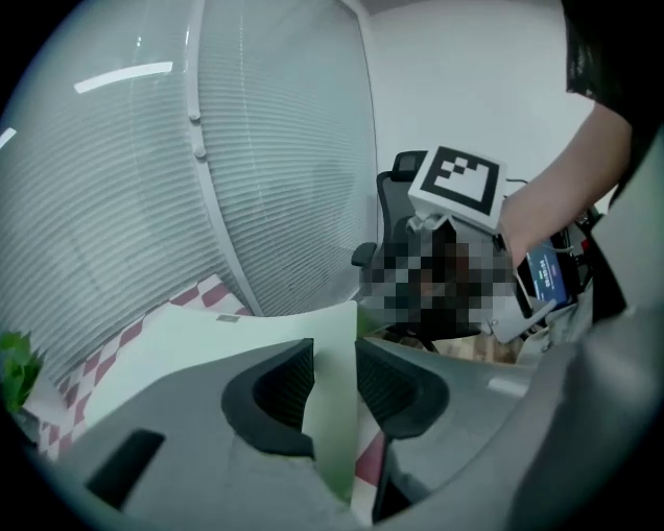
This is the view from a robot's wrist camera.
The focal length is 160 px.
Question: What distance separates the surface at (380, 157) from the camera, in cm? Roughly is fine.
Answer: 100 cm

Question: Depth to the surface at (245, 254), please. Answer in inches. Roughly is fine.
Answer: 20 in

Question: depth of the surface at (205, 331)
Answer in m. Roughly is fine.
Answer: 0.15 m

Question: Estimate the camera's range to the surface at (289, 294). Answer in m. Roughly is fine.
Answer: 0.70 m

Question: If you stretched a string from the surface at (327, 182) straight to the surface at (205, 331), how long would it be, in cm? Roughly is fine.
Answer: 75 cm

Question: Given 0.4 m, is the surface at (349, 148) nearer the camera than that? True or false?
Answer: false

